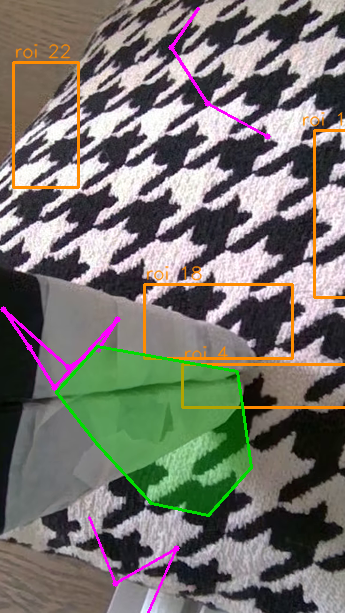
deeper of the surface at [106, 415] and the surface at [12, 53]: the surface at [12, 53]
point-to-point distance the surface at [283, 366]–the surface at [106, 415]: 0.047 m
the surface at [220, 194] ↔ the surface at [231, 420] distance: 0.057 m
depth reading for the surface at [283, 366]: 0.122 m
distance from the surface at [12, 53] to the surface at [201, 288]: 0.410 m
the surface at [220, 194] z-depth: 0.144 m
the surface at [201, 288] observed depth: 0.137 m
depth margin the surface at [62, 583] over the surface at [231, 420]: 0.165 m
